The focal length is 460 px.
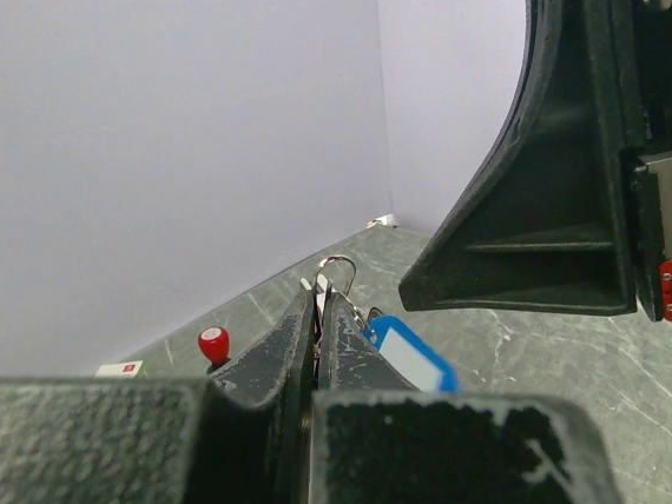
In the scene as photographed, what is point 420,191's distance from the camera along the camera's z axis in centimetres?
91.9

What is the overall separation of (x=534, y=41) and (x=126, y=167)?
580mm

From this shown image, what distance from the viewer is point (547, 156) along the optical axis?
0.440 ft

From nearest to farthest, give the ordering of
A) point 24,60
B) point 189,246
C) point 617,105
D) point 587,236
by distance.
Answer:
point 617,105, point 587,236, point 24,60, point 189,246

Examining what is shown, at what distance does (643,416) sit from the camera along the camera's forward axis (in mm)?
445

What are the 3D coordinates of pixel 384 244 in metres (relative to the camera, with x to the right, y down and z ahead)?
(0.092, -0.014, 0.862)

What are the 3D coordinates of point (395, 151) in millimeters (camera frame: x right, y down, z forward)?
(120, -202, 924)

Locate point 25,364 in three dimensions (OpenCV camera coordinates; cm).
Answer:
(-39.3, 14.3, 58.5)

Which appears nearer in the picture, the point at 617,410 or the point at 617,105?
the point at 617,105

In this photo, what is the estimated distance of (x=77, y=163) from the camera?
22.12 inches

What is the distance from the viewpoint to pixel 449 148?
2.716 feet

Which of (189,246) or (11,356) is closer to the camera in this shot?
(11,356)

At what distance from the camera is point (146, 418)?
0.031 m

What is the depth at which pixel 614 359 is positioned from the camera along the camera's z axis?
519mm

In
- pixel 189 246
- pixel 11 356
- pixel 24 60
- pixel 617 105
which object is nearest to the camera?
pixel 617 105

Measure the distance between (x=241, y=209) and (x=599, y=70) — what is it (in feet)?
2.185

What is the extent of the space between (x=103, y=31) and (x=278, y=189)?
0.337m

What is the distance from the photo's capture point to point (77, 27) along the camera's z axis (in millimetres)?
522

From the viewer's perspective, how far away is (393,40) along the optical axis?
82.3 centimetres

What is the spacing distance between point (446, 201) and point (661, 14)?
31.03 inches

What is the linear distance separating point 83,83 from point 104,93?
25 millimetres

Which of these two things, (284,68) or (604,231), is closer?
(604,231)

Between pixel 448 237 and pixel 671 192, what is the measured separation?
0.066m
